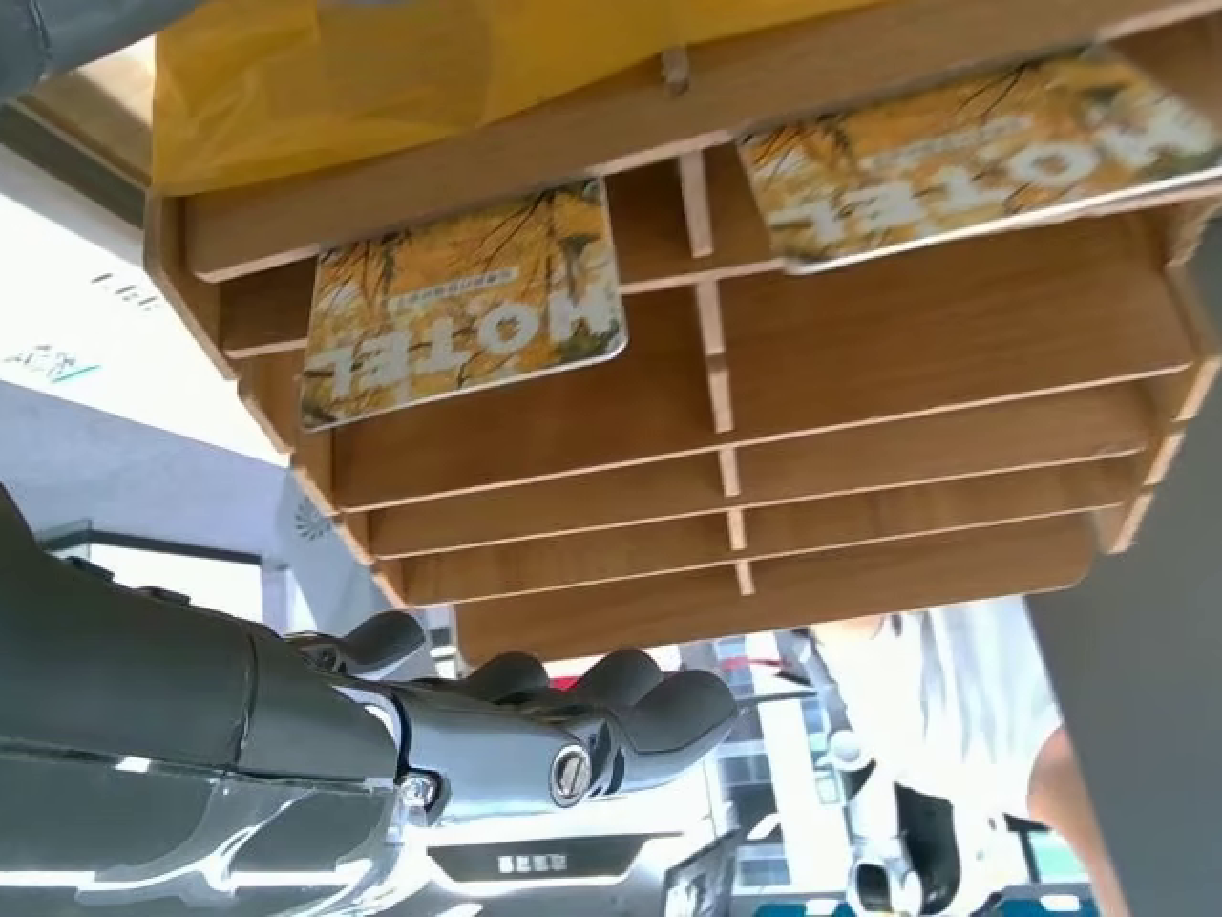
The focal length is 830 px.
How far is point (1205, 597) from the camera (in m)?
0.269
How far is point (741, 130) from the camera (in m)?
0.138
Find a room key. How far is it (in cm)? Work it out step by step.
Location: (461, 308)
Edges: (308, 340), (616, 266)
Size in the image = √((616 − 308)² + (340 − 266)²) = 317 px
True size ≈ 5.5 cm
Depth = focal length × true size ÷ size in the image = 830 × 5.5 ÷ 317 = 14.4 cm
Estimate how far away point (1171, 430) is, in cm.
19.5
